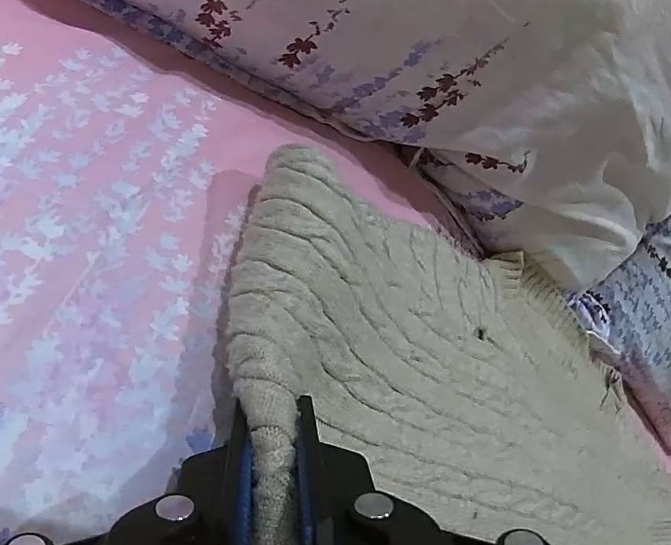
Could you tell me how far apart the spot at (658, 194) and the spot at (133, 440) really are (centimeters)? 31.2 cm
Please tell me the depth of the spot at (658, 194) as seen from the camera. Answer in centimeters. 25.7 cm
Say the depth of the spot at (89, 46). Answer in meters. 0.153 m
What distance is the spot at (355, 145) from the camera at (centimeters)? 23.3 cm
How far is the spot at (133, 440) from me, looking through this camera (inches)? 3.9 in
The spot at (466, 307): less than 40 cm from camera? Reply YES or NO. YES
